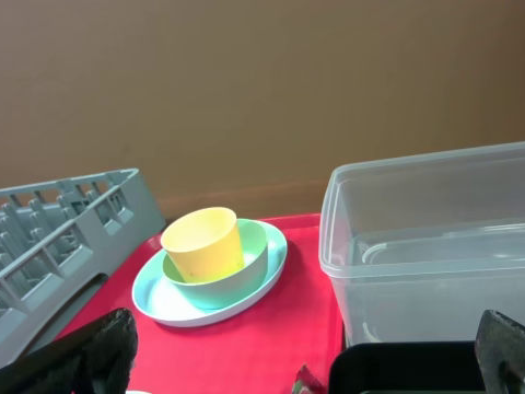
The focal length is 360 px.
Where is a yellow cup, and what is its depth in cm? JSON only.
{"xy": [201, 242], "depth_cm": 34.7}
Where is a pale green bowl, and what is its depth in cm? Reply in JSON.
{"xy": [213, 294], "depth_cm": 34.5}
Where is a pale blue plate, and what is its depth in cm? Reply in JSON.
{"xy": [160, 301], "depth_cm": 39.7}
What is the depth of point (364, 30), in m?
0.524
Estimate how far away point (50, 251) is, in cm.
39.4
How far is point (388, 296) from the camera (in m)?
0.242
